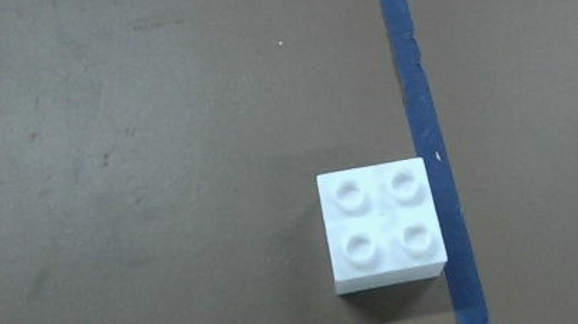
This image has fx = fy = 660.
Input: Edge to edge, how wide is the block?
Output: ~3.2 cm
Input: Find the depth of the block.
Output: ~18.3 cm
